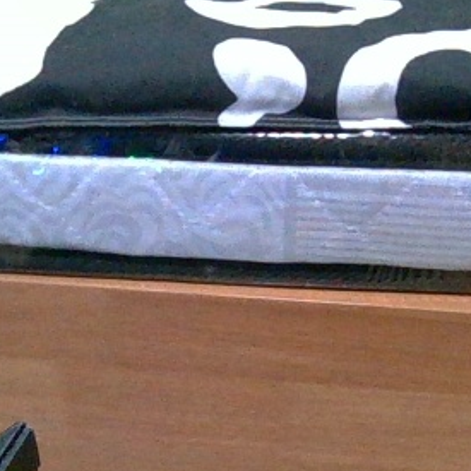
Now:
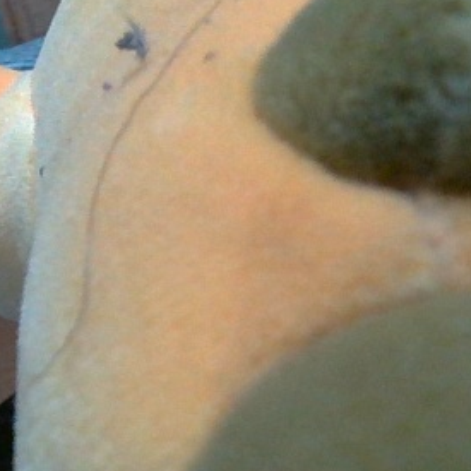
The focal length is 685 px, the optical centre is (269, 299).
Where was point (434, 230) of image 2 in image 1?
out of view
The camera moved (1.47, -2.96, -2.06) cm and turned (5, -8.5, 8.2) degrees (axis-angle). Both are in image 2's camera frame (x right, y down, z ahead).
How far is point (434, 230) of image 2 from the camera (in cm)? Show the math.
Same point in image 1: out of view, so can't triangulate
Depth by eye ≈ 7.5 cm
